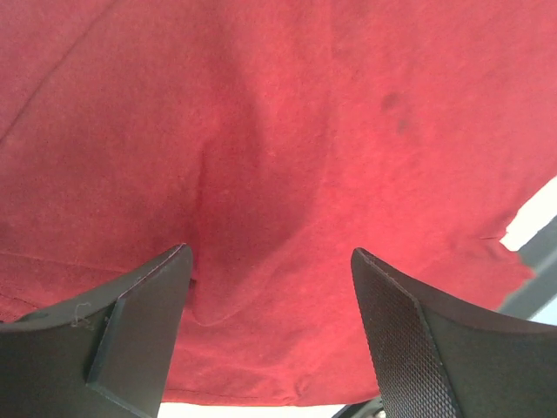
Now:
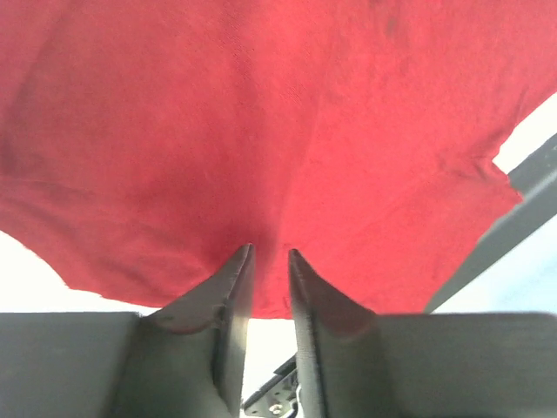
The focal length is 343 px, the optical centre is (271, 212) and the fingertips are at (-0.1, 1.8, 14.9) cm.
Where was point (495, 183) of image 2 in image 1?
[505, 262]
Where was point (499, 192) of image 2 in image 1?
[509, 269]
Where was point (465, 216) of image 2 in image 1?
[477, 293]
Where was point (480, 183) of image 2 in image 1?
[491, 262]
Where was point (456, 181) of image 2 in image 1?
[467, 261]
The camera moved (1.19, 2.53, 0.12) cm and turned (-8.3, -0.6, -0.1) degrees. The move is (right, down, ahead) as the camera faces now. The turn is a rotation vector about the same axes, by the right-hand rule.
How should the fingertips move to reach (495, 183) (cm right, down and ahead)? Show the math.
Match in image 1: (505, 262)
Lens distortion: small
With the camera's turn undone = (505, 262) rotated by (8.3, 0.6, 0.1) degrees = (508, 213)
Shift in y = 213 - 183 = 30 px
Pixels from centre = 213 - 212 = 1 px
Depth = (focal length · move down - pixels from centre · move ahead) / shift = (343 · 2.53 - 1 · 0.12) / 30 = (867.79 - 0.12) / 30 = 867.67 / 30 = 28.9 cm
Right of the camera ≈ 19.2 cm
Down from the camera ≈ -2.5 cm
From the fingertips = (right, down, depth) - fingertips = (19.2, -2.5, 28.9) - (-0.1, 1.8, 14.9) = (19.3, -4.3, 14.0) cm
Between the fingers? no
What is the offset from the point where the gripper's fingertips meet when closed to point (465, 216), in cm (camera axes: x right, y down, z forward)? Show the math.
Match in image 1: (477, 293)
Lens distortion: small
With the camera's turn undone = (477, 293) rotated by (8.3, 0.6, 0.1) degrees = (477, 243)
Shift in y = 243 - 216 = 27 px
Pixels from centre = 243 - 212 = 31 px
Depth = (focal length · move down - pixels from centre · move ahead) / shift = (343 · 2.53 - 31 · 0.12) / 27 = (867.79 - 3.72) / 27 = 864.07 / 27 = 32.0 cm
Right of the camera ≈ 18.3 cm
Down from the camera ≈ 0.4 cm
From the fingertips = (right, down, depth) - fingertips = (18.3, 0.4, 32.0) - (-0.1, 1.8, 14.9) = (18.4, -1.4, 17.1) cm
Between the fingers? no
